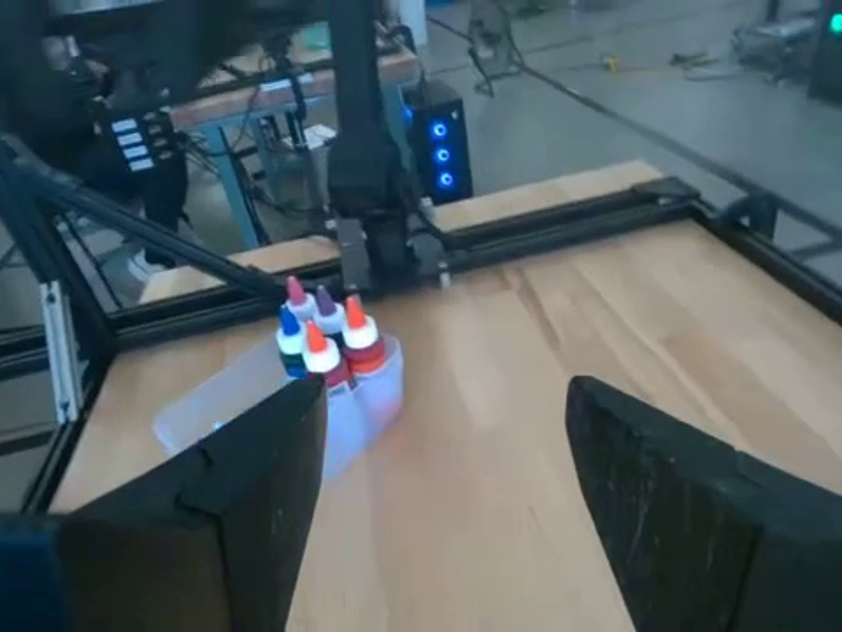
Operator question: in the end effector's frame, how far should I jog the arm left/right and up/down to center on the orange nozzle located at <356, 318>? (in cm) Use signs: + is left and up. 4.3, -10.8
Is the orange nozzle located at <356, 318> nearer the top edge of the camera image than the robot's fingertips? yes
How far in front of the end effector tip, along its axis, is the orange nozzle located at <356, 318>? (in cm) 33.2
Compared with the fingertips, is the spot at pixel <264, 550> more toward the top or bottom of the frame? bottom
